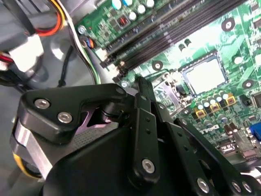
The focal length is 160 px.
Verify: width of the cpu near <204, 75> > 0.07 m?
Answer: No
